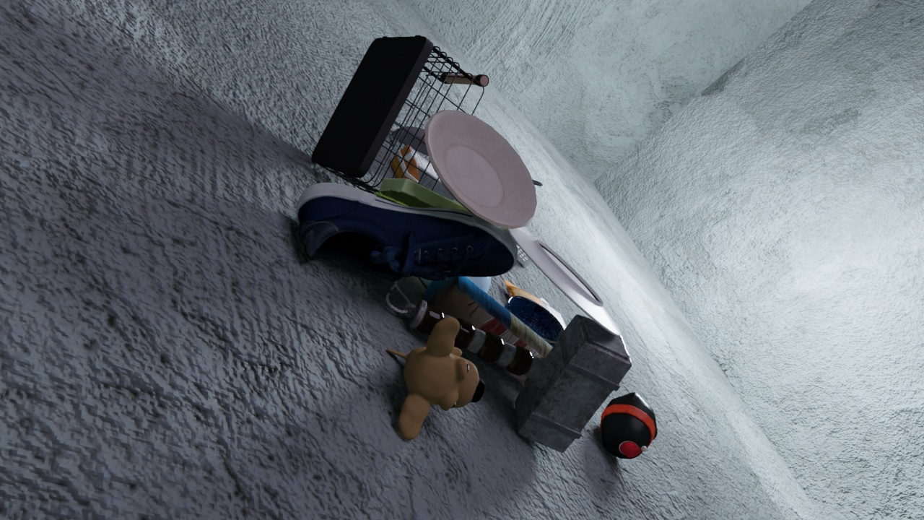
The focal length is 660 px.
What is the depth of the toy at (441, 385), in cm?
73.8
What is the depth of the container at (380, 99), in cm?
95.2
